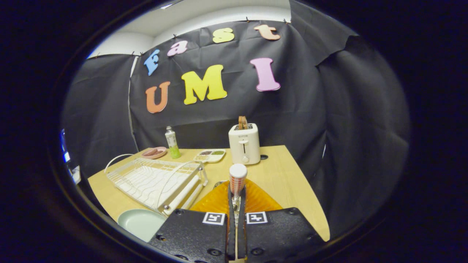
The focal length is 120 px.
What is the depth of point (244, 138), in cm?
45.6
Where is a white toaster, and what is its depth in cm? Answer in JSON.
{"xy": [244, 143], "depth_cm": 45.8}
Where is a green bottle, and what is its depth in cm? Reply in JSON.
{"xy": [174, 152], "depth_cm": 61.9}
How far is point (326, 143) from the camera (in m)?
0.68
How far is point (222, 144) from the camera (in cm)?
83.2
